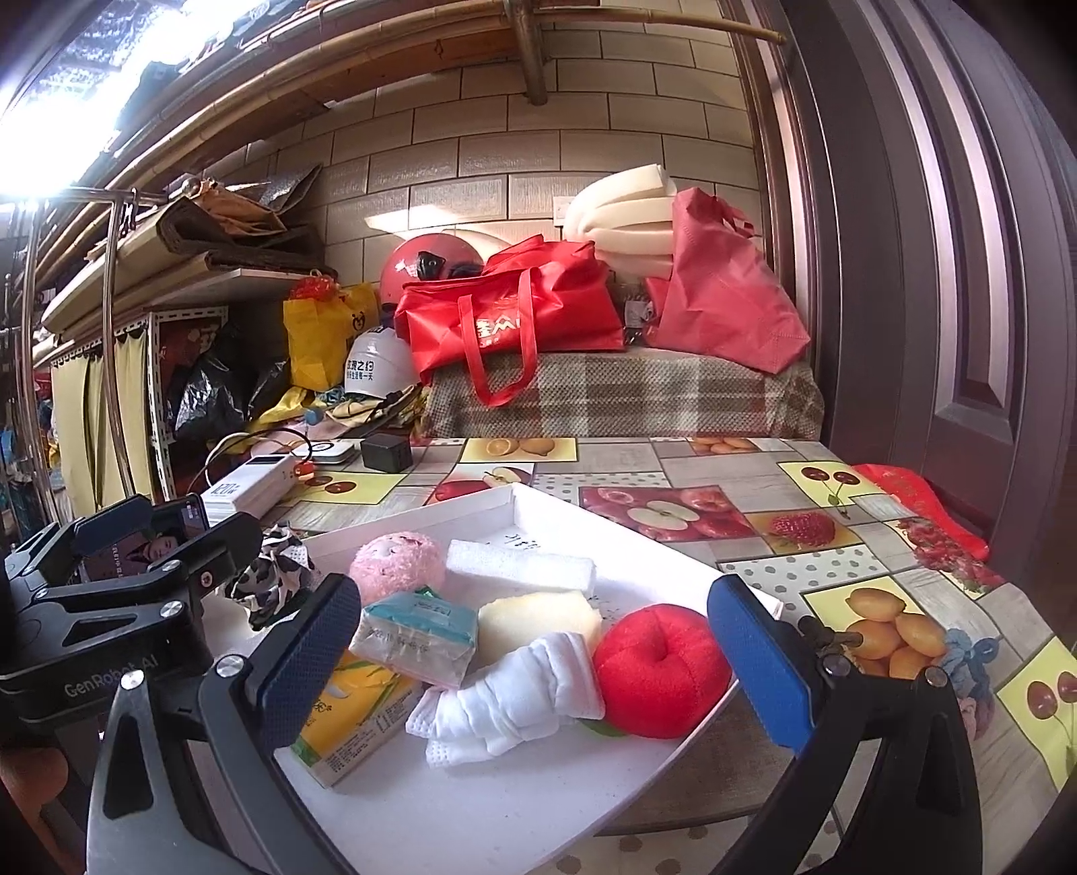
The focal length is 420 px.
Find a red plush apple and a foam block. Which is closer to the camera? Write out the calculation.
Red plush apple: pixel (664, 670), depth ≈ 14.9 cm
Foam block: pixel (519, 566), depth ≈ 24.1 cm
Comparison: 14.9 < 24.1
Closer: red plush apple
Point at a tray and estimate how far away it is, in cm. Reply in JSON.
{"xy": [472, 808], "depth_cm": 12.3}
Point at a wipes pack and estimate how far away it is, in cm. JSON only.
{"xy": [418, 637], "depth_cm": 15.7}
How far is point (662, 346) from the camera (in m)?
0.731
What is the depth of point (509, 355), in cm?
69.3
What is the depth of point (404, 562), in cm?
23.6
